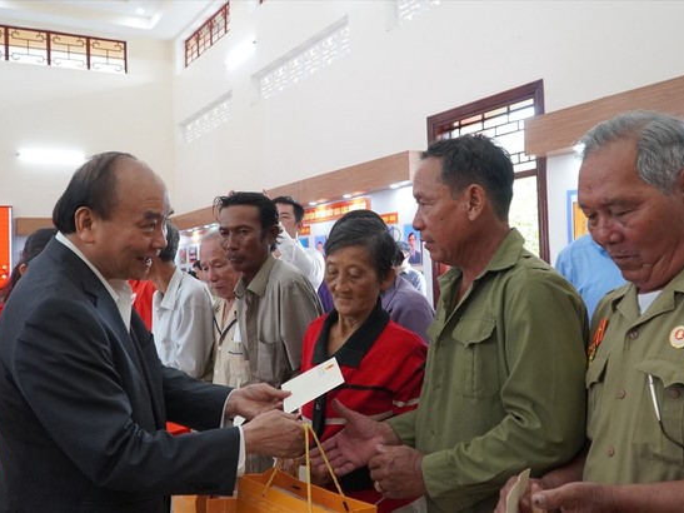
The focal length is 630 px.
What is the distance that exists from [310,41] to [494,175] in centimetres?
760

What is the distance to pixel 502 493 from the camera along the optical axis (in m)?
1.28

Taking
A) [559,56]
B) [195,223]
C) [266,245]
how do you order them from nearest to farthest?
1. [266,245]
2. [559,56]
3. [195,223]

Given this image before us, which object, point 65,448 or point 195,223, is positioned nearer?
point 65,448

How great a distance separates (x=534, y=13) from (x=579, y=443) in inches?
177

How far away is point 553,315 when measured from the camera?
1.39 meters

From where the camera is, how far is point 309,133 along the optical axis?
866 centimetres

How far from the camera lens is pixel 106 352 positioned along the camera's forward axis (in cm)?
139

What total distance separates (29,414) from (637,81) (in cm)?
424

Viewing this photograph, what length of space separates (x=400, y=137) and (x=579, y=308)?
550 cm

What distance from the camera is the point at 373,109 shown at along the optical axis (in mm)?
7314

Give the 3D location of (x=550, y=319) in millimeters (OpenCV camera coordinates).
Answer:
(454, 137, 1387)

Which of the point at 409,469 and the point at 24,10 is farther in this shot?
the point at 24,10

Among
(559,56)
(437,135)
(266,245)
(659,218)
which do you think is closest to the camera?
(659,218)

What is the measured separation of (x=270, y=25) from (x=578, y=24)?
593cm

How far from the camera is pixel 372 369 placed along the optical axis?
73.5 inches

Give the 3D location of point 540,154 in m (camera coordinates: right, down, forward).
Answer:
(1.39, -0.72, 4.48)

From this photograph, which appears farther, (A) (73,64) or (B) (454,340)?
(A) (73,64)

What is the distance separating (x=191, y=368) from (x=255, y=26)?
8247 millimetres

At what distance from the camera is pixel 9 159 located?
12327 millimetres

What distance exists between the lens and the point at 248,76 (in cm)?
1037

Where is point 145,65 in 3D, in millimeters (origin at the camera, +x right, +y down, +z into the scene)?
(-4298, -4174, 13773)

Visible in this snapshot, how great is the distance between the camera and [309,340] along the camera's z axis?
217cm
